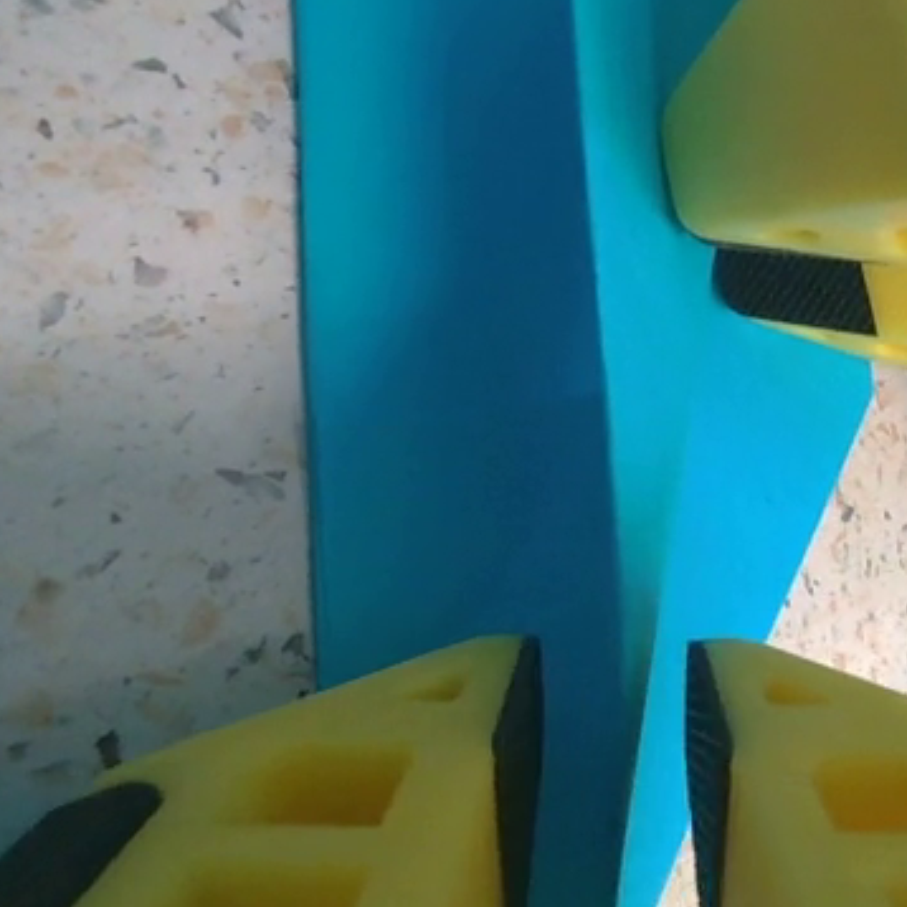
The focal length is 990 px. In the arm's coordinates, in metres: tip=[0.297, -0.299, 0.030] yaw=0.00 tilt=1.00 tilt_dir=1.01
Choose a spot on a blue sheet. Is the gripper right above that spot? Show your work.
Blue sheet: pixel (545, 419)
Where the gripper would land: (499, 680)
Gap right in the picture ≈ 0.004 m
Gap up in the picture ≈ 0.030 m
Picture right, in the arm's axes = (cos(yaw), sin(yaw)) = (cos(0.00), sin(0.00)) = (1.000, 0.000)
Picture up, in the arm's axes = (-sin(yaw), cos(yaw)) = (0.000, 1.000)
Move = gap right × picture right + gap up × picture up = 0.004 × (1.000, 0.000) + 0.030 × (0.000, 1.000) = (0.004, 0.030) m
Target = tip + move = (0.297, -0.299) + (0.004, 0.030) = (0.301, -0.269) m
Distance to move = √(0.004² + 0.030²) = 0.030 m
Lined up (within 0.02 m)? 0.030 ≥ 0.02, so no
